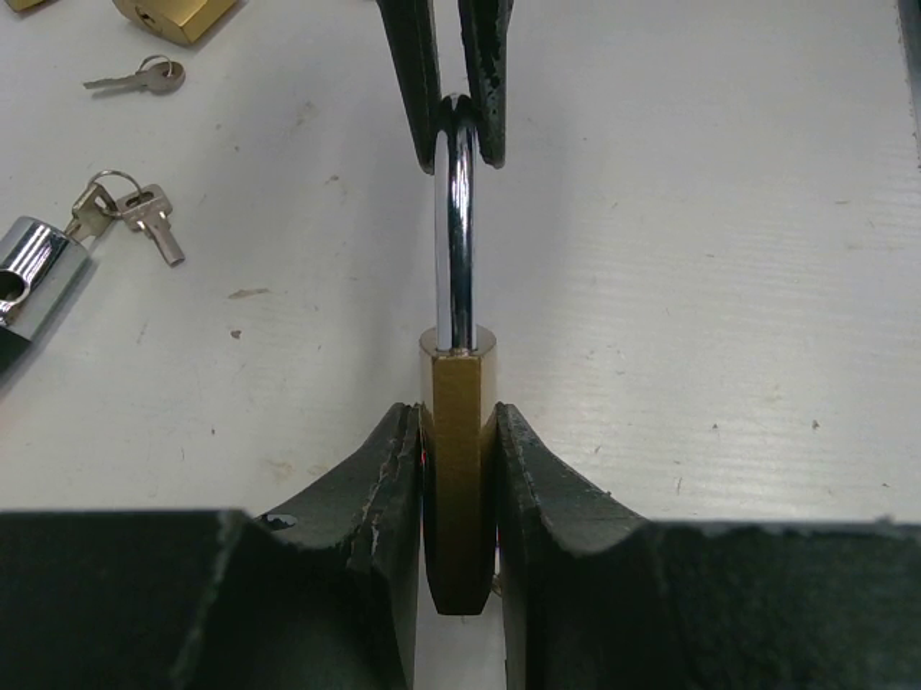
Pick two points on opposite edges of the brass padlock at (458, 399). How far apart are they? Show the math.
Actual size ~ 10.2 cm
Opposite edges: (458, 98), (458, 614)
Size in the image = 614 - 98 = 516 px
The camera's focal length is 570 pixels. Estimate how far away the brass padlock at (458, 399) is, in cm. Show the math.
Distance = focal length * actual size / size in the image = 570 * 10.2 / 516 = 11.3 cm
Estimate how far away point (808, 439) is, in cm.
16.7
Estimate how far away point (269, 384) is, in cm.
19.1
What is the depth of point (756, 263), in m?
0.190
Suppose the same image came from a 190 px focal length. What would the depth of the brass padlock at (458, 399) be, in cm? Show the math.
Distance = focal length * actual size / size in the image = 190 * 10.2 / 516 = 3.8 cm
